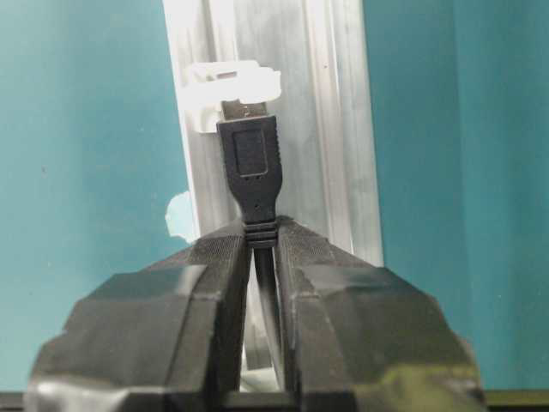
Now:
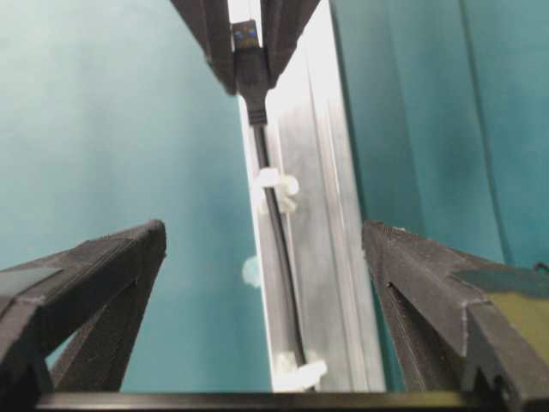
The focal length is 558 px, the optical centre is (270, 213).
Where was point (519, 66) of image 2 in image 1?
out of view
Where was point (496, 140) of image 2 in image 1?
out of view
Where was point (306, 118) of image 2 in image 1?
out of view
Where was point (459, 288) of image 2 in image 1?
on the gripper
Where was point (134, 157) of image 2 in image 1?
out of view
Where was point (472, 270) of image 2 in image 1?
on the gripper
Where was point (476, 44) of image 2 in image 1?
out of view
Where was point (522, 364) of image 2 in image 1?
on the gripper
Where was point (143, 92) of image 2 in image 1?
out of view
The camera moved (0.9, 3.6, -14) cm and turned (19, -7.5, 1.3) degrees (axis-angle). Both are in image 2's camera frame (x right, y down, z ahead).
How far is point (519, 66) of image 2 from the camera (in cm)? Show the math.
Match in image 1: out of view, so can't triangulate
Estimated depth: about 35.8 cm
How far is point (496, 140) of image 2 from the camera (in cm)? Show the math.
Match in image 1: out of view, so can't triangulate
Estimated depth: about 34.9 cm
